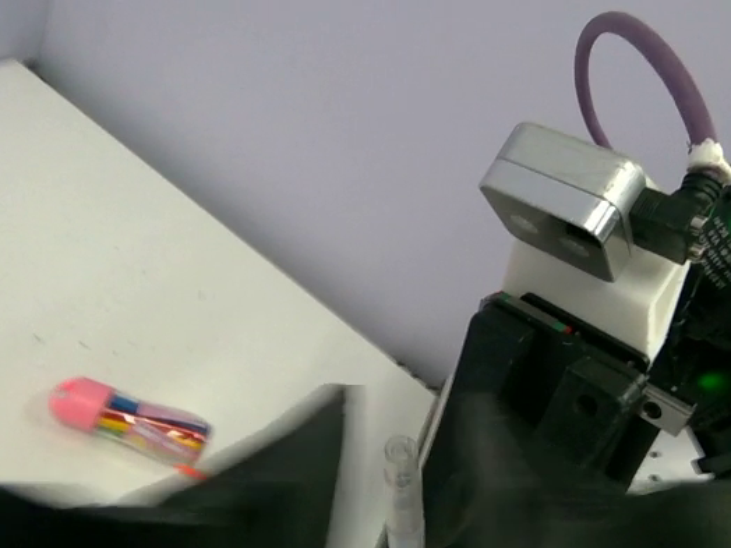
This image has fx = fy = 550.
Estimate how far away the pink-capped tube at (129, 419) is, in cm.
45.7
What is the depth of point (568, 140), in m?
0.151
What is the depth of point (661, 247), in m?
0.155
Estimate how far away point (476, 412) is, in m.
0.121
